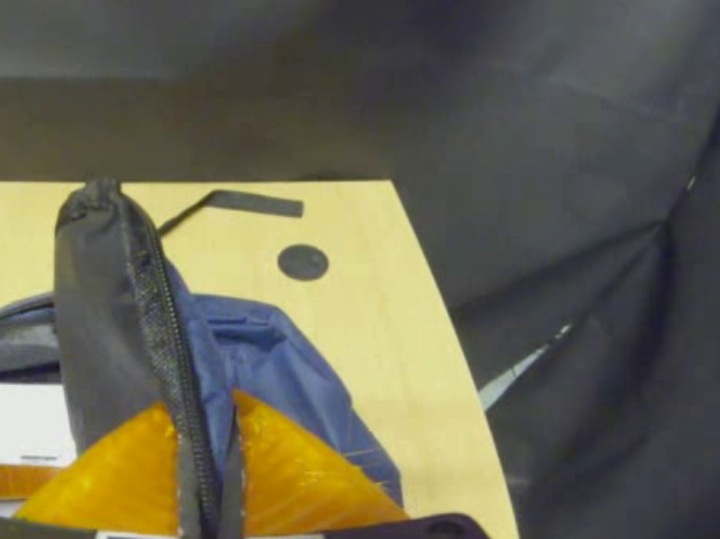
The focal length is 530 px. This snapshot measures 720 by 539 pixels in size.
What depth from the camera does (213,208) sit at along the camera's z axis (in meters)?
0.621

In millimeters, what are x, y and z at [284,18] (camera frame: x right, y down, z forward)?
(-62, -281, 470)

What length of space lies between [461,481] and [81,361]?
0.363 metres

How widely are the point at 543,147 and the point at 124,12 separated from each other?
51.7 cm

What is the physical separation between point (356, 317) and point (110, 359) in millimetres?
393

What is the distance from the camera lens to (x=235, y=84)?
1.725 ft

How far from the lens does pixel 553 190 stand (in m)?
0.683

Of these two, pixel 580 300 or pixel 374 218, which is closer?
pixel 374 218

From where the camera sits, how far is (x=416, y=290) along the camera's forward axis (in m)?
0.574

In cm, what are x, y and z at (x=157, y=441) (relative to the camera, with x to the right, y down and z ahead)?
(-4.3, 4.6, 11.0)

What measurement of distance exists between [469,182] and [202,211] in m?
0.340

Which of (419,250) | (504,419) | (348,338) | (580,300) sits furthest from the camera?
(504,419)

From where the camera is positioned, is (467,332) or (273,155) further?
(467,332)

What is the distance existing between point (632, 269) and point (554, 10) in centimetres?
49.3

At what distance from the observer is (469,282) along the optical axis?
81.2 cm

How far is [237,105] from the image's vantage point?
1.803 feet

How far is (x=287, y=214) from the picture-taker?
0.630 m

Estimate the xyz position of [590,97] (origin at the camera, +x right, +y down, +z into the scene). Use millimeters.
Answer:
(296, -219, 579)

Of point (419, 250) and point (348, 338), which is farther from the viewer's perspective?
point (419, 250)

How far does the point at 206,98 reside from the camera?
1.748 feet

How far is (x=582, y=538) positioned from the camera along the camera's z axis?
81.5cm

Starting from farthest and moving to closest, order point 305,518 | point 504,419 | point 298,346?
point 504,419 → point 298,346 → point 305,518

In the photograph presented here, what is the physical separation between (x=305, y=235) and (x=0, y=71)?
0.415 metres
